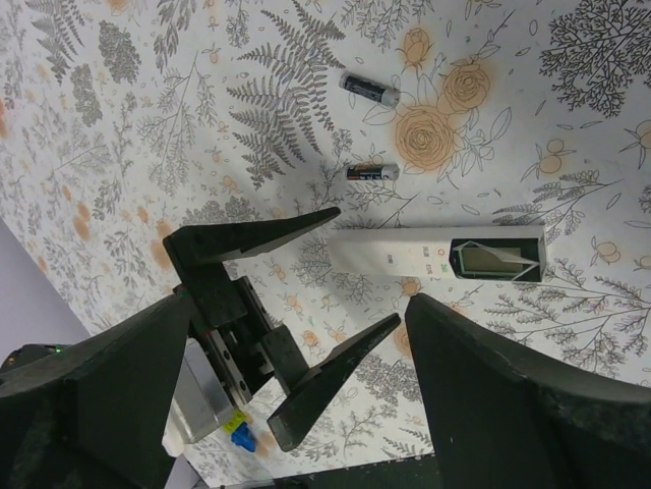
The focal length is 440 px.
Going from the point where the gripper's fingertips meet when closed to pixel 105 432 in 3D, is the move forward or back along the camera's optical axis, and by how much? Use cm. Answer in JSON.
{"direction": "back", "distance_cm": 6.5}

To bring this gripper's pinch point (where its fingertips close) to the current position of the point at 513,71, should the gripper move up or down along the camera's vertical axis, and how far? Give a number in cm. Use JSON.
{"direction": "up", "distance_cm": 11.7}

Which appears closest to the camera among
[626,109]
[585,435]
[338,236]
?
[585,435]

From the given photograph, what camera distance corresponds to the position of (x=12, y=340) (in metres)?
0.790

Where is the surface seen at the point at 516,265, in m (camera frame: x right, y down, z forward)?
(0.115, 0.013, 0.273)

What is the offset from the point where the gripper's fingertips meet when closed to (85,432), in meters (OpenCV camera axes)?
(-0.034, 0.014, -0.072)

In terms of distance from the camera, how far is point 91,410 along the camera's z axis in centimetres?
7.8

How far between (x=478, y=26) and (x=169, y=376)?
24.3cm

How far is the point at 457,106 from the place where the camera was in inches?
10.88

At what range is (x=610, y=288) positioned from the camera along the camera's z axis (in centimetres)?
27.5

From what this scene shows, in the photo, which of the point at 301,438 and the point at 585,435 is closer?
the point at 585,435

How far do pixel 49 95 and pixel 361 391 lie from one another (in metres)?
0.505

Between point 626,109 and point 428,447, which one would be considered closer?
point 626,109

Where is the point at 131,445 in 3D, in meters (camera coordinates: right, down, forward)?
(-0.044, 0.046, 0.097)

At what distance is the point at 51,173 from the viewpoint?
1.967ft

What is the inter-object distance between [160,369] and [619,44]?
25.5cm

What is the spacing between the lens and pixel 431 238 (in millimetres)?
301

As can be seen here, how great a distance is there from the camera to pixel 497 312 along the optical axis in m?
0.323

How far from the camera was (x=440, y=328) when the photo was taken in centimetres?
11.6

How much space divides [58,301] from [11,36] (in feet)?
1.788

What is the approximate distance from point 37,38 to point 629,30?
1.833ft

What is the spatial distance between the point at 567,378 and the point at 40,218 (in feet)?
2.623

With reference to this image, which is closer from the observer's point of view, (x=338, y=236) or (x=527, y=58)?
(x=527, y=58)

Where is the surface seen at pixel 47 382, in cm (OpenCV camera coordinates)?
(-4.8, 2.4, 7.2)

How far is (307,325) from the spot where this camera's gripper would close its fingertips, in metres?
0.299

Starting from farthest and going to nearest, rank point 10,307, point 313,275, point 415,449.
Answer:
point 10,307, point 415,449, point 313,275

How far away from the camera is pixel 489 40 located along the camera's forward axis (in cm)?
25.2
